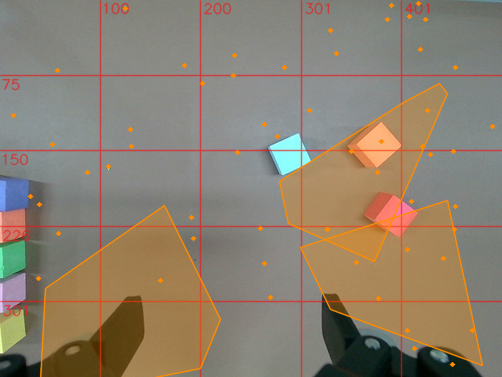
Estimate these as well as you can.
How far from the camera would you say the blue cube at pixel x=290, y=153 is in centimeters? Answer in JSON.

{"result_cm": 56.5}

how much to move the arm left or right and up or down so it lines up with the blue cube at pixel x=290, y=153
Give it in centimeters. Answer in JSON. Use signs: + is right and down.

{"right_cm": 8.5, "down_cm": -8.0}

